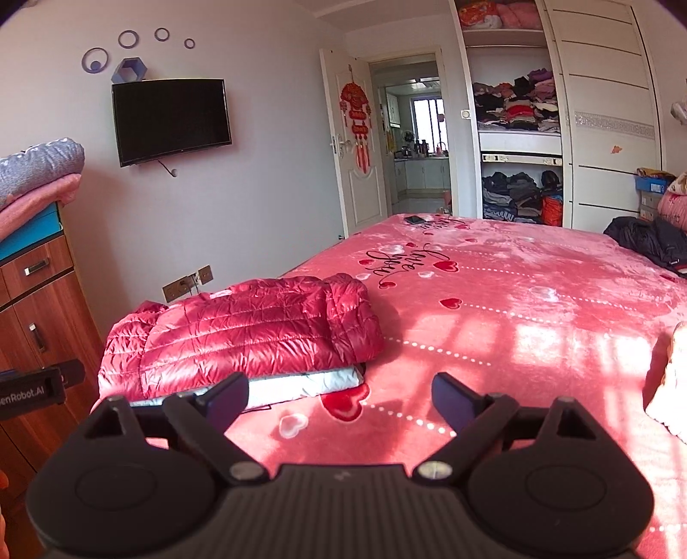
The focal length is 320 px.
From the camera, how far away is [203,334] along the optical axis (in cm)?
43.2

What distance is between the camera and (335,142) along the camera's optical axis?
7.686ft

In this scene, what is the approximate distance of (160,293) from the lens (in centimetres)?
136.0

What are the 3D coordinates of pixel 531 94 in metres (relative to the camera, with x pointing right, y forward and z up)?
(1.431, 1.762, 1.568)

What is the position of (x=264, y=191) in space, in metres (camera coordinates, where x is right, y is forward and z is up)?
(-0.491, 1.876, 0.671)

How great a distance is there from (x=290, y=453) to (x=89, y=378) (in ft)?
3.043

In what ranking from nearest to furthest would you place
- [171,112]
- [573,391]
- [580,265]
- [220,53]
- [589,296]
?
[573,391] < [589,296] < [580,265] < [171,112] < [220,53]

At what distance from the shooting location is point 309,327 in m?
0.458

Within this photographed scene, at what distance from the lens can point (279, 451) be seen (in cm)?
37.2

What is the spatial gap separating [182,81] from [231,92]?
418mm

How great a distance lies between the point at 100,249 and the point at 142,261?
225 mm

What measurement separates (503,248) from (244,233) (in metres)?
1.394

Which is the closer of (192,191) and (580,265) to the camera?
(580,265)

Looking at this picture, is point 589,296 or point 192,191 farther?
point 192,191

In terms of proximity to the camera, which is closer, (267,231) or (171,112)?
(171,112)

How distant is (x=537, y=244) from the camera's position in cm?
100.0

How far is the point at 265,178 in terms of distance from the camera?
73.41 inches

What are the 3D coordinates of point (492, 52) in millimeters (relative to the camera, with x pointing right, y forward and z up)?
(1223, 1831, 2032)

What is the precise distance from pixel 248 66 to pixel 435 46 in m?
1.737

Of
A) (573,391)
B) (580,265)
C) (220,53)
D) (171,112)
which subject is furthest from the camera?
(220,53)

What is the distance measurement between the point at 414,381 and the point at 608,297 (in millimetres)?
567

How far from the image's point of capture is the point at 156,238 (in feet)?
4.275

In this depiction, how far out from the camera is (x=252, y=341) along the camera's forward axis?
422 millimetres
